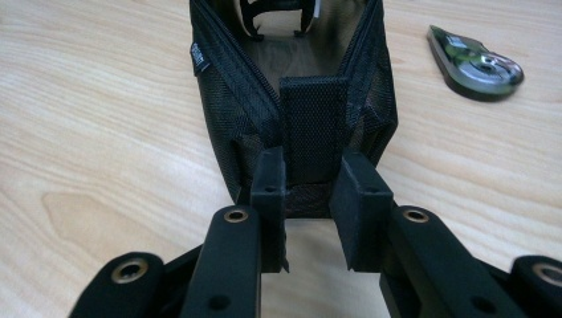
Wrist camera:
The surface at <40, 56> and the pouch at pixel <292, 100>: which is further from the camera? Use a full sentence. Of the two, the surface at <40, 56> and the pouch at pixel <292, 100>, the farther is the surface at <40, 56>.
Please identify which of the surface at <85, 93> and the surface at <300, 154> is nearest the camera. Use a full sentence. Of the surface at <85, 93> and the surface at <300, 154>, nearest the camera position is the surface at <300, 154>.
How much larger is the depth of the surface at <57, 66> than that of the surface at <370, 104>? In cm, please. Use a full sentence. Subtracting the depth of the surface at <370, 104> from that of the surface at <57, 66> gives 14.2cm.
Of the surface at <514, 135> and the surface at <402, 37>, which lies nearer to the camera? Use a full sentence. Weighing the surface at <514, 135> against the surface at <402, 37> for camera distance, the nearer is the surface at <514, 135>.
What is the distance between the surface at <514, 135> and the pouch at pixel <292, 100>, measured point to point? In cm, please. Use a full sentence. Taking depth into account, the surface at <514, 135> and the pouch at pixel <292, 100> are 18.1cm apart.
